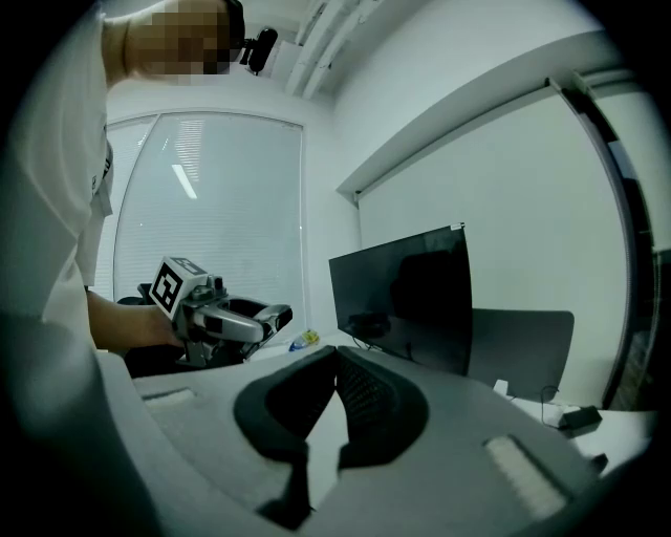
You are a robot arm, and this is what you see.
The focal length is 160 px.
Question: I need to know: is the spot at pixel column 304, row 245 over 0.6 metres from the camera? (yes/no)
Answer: yes

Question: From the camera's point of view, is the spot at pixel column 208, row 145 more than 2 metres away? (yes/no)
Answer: no

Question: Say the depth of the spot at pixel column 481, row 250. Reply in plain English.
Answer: Maybe 0.474 metres.

